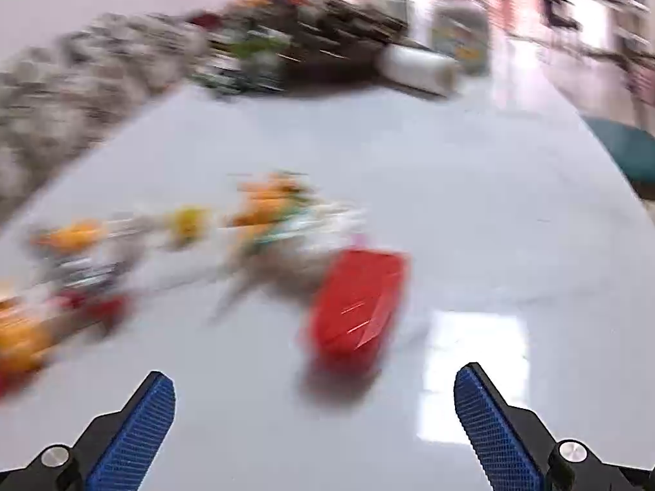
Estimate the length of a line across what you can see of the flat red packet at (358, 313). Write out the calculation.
True size ≈ 4.7 cm
Edge pixels: (314, 296), (392, 326)
Apparent size = √((392 - 314)² + (326 - 296)²) = 84 px
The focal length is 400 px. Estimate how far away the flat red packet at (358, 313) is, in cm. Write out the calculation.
Distance from the camera = focal length × true size / apparent size = 400 × 4.7 / 84 = 22.4 cm
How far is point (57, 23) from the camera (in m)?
1.508
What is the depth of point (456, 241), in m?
0.291
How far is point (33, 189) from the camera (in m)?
1.356
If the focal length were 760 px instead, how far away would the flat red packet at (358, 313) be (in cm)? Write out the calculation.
Distance from the camera = focal length × true size / apparent size = 760 × 4.7 / 84 = 42.5 cm
